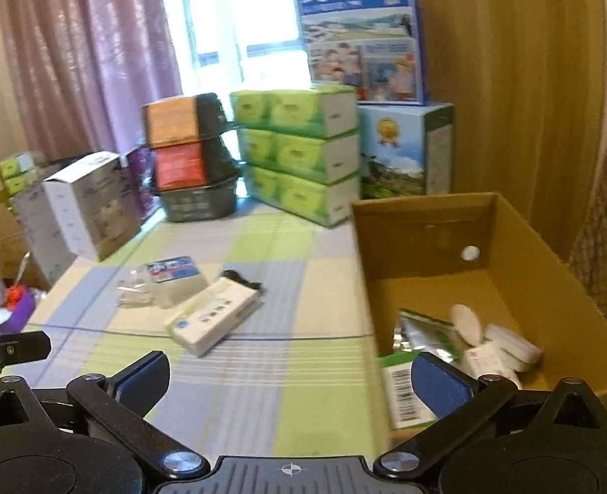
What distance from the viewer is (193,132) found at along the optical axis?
666 millimetres

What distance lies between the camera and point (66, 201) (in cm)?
61.9

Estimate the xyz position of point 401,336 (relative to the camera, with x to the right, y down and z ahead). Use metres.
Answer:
(0.109, 0.098, 0.391)

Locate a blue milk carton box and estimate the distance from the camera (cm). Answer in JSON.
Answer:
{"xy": [359, 32], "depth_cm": 58.6}

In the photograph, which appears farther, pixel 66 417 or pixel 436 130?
pixel 436 130

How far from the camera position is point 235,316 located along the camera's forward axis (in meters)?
0.49

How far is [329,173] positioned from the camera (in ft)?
2.07

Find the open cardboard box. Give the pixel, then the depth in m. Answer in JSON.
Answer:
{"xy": [540, 250], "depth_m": 0.357}

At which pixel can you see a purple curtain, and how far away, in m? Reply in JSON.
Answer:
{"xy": [93, 36], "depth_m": 1.316}

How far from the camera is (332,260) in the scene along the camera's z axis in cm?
59.8

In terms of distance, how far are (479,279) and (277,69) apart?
5.156 feet

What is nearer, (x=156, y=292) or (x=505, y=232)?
(x=505, y=232)

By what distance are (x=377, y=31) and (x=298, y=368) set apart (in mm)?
561

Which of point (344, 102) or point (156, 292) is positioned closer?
point (156, 292)

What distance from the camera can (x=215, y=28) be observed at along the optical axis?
5.048 feet

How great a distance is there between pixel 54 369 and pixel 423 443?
560mm

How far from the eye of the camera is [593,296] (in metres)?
0.69

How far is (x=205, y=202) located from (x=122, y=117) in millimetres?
1176

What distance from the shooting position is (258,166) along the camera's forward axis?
0.77 meters

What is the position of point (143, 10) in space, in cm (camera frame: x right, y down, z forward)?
(-68.6, -104.5, 127.6)

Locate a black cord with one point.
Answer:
(229, 274)
